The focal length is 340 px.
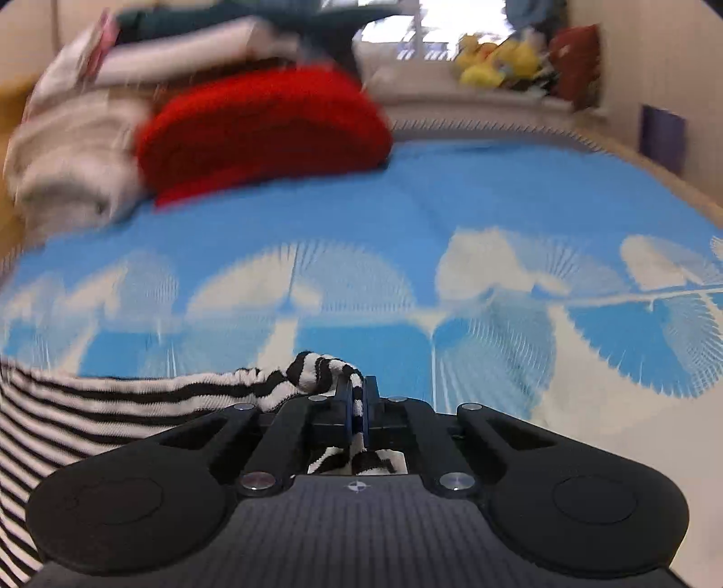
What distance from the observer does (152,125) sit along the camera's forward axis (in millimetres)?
564

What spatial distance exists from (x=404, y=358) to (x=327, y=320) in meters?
0.091

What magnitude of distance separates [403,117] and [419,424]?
116.2 centimetres

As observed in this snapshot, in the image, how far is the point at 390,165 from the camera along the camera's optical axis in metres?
0.704

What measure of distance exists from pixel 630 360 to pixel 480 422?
0.277 m

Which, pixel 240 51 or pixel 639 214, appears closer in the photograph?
pixel 639 214

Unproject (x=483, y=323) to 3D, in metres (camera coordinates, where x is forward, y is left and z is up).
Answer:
(0.304, -0.117, -0.019)

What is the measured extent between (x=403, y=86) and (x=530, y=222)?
0.826m

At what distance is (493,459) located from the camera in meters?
0.064

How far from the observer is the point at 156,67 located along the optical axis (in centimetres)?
54.9

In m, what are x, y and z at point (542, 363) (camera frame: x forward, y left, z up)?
(0.256, -0.157, -0.051)

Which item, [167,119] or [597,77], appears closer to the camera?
[167,119]

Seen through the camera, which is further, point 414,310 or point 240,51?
point 240,51

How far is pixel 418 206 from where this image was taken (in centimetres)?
51.7

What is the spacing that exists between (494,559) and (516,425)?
0.045m

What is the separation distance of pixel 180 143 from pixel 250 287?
44.3 centimetres

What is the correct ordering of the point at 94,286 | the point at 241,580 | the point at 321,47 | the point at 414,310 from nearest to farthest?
the point at 241,580
the point at 414,310
the point at 94,286
the point at 321,47

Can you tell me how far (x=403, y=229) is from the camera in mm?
463

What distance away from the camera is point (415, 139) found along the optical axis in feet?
2.855

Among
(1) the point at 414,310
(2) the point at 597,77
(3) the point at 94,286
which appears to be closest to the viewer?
(1) the point at 414,310

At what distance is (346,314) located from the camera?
0.337 meters

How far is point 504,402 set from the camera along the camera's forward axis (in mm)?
233

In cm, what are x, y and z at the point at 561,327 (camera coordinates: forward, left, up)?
(28.4, -19.6, -2.4)
